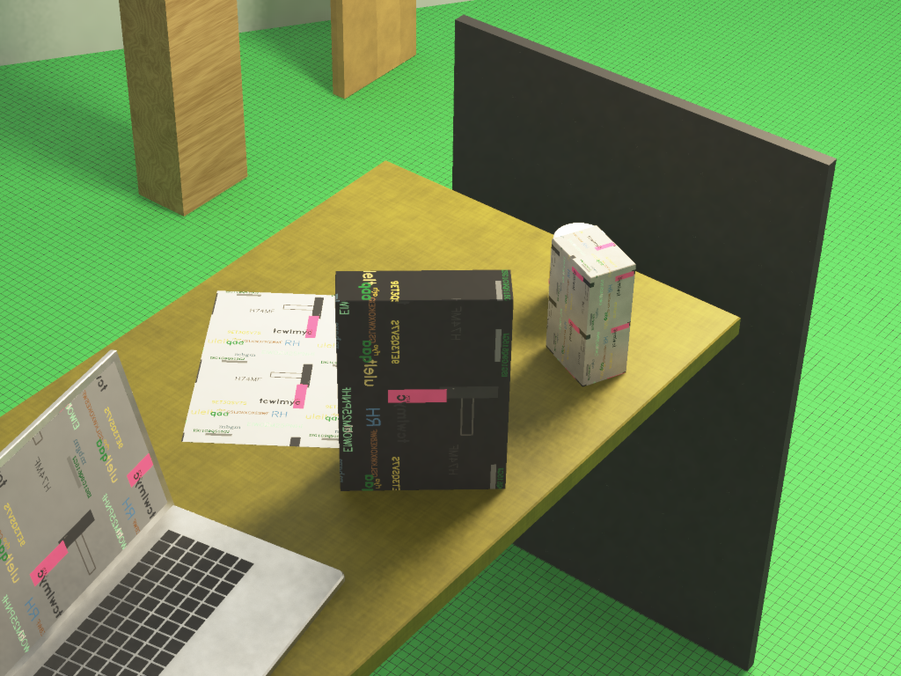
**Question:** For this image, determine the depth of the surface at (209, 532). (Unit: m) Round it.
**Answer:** 2.1 m

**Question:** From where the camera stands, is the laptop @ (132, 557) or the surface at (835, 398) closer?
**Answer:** The laptop @ (132, 557)

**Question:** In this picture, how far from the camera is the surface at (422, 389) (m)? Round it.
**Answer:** 2.1 m

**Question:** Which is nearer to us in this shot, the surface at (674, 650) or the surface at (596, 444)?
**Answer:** The surface at (596, 444)

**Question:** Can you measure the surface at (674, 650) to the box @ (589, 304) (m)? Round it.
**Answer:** 1.0 m

